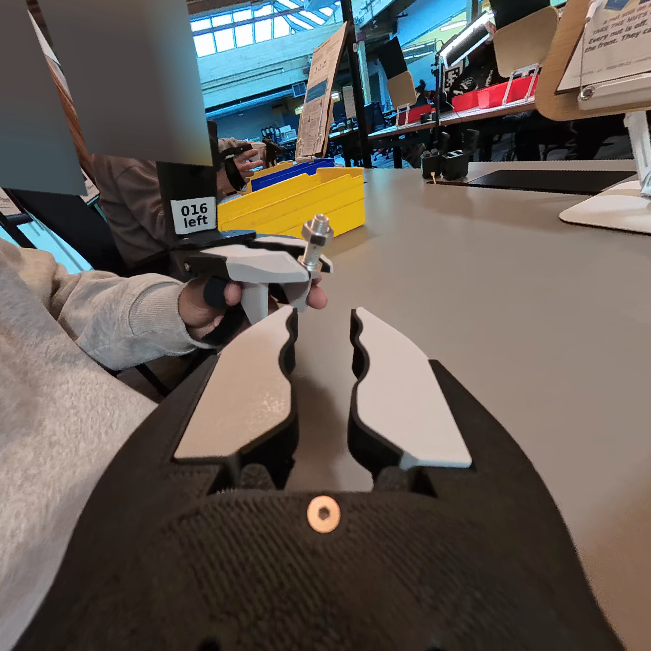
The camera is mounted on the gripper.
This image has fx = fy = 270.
Q1. How far is the bolt @ [314, 246] from the surface at [241, 277]?
A) 2.1 inches
B) 4.0 inches
A1. A)

Q2. How far is the surface at [106, 350] from the surface at [554, 199]?
A) 26.2 inches
B) 38.9 inches
A2. A)

Q3. How far is the surface at [497, 112] from the surface at [479, 488]?
A) 90.3 inches
B) 19.7 inches
C) 42.2 inches
D) 9.2 inches
A3. A)

Q4. How far is the surface at [217, 259] from the surface at [573, 321]?
A) 23.7 inches
B) 2.7 inches
C) 5.6 inches
D) 11.5 inches
A4. D)

Q5. From the camera, how far is the bolt @ [314, 246]?
A) 6.4 inches
B) 3.4 inches
C) 11.8 inches
A5. A)

Q6. What distance is the surface at [554, 199] from the camera at?
A) 17.1 inches
B) 11.8 inches
A6. A)

Q7. Give me the depth of the surface at [241, 277].
A) 7.0 inches
B) 3.5 inches
C) 1.8 inches
D) 0.9 inches
A7. A)

